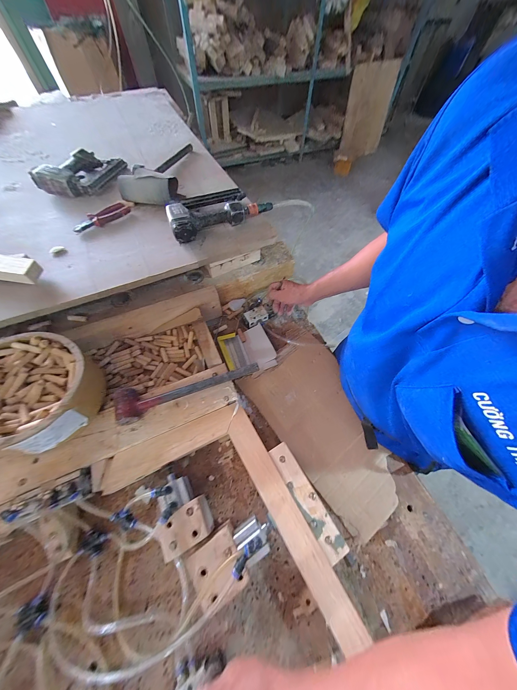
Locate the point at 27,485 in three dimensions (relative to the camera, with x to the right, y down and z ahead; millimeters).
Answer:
(-440, 267, 420)

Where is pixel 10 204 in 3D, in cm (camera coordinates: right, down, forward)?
(-72.8, -41.3, 64.8)

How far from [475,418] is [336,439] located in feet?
1.183

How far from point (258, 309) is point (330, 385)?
0.994ft

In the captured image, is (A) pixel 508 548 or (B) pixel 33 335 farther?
(A) pixel 508 548

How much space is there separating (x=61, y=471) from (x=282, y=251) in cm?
76.2

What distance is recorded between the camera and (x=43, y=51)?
5.106 feet

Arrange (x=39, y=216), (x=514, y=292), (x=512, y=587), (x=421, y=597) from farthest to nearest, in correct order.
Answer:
(x=512, y=587) > (x=39, y=216) > (x=421, y=597) > (x=514, y=292)

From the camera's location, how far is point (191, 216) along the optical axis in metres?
0.552

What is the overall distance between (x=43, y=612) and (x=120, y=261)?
683 millimetres

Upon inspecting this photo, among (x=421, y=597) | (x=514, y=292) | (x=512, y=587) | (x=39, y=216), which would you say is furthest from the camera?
(x=512, y=587)

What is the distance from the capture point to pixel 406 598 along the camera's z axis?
395 millimetres

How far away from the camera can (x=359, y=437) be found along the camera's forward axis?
0.524 metres

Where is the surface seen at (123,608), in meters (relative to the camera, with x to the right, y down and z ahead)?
(-0.232, 0.452, 0.379)

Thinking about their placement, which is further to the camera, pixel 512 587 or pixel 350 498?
pixel 512 587

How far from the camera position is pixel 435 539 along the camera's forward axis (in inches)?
17.14

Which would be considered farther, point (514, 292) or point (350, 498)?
point (350, 498)

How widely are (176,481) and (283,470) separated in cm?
21.2

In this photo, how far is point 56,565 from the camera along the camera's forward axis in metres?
0.401

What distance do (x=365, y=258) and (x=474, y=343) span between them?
35.3cm

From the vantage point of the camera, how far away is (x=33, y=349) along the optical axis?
449mm

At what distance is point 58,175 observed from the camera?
62.5 centimetres

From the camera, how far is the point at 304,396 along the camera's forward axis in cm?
56.4
